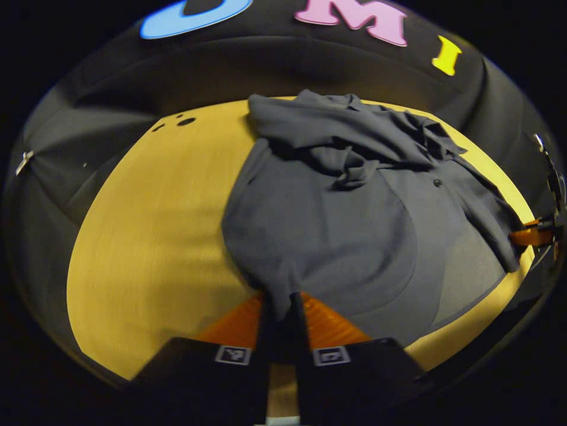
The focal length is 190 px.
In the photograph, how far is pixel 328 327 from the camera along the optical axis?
0.082 meters

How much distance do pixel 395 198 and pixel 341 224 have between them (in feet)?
0.273

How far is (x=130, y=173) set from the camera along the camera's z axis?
0.868 feet

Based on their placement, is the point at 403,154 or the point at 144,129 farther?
the point at 144,129

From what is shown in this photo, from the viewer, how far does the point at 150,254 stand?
0.159 m

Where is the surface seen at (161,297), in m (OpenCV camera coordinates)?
(-0.111, 0.087, 0.129)

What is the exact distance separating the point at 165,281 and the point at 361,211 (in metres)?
0.206

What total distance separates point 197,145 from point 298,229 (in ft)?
0.869

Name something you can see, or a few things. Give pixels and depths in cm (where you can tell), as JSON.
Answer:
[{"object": "dark grey button-up shirt", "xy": [320, 236], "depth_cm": 16.1}, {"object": "yellow wood-grain tabletop", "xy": [155, 236], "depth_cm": 17.4}, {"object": "small metal clip", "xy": [23, 161]}]

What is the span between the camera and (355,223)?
0.170m

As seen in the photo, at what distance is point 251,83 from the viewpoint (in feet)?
1.412

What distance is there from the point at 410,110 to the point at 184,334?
0.925 m

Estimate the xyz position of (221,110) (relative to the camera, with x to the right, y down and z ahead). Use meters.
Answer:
(-0.171, -0.322, 0.434)

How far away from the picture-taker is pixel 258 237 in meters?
0.163

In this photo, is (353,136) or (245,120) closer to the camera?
(353,136)

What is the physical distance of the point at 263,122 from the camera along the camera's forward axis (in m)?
0.257

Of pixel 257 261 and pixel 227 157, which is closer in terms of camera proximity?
pixel 257 261

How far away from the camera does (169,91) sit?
37.1cm
